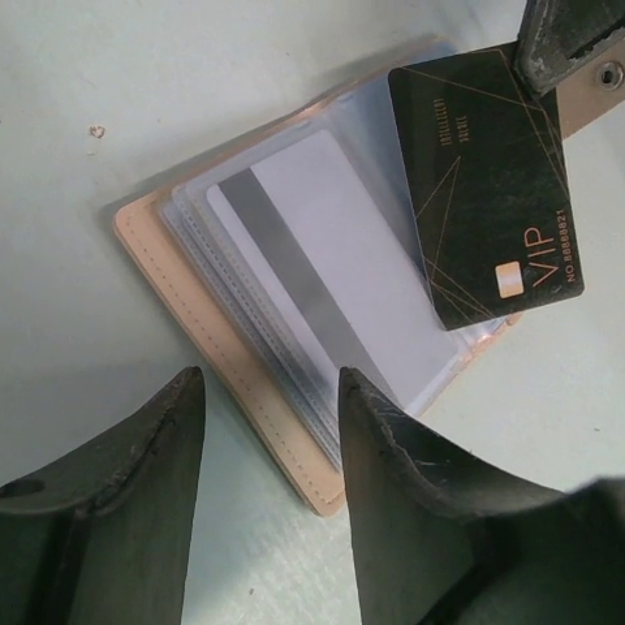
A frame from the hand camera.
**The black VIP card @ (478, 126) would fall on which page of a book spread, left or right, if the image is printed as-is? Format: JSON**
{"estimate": "right"}

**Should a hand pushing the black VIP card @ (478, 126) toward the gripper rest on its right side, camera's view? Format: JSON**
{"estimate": "yes"}

